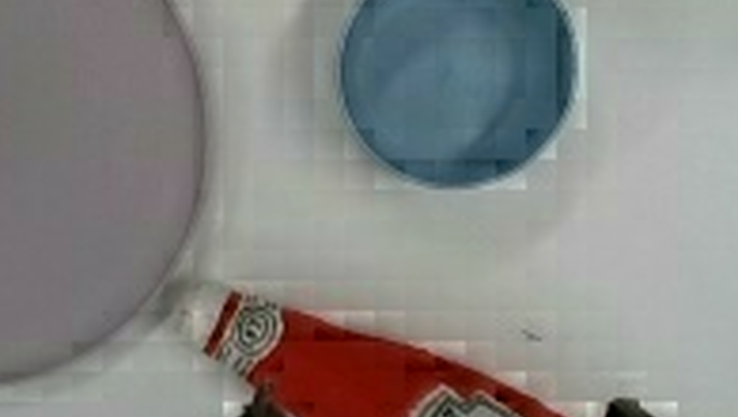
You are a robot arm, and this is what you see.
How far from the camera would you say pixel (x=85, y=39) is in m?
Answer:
Around 0.558 metres
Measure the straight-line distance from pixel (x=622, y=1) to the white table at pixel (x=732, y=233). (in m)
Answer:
Around 0.130 metres
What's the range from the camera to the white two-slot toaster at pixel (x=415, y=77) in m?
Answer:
I can't tell, because I don't see any white two-slot toaster.
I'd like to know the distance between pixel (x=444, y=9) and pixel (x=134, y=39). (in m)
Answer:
Around 0.153 metres
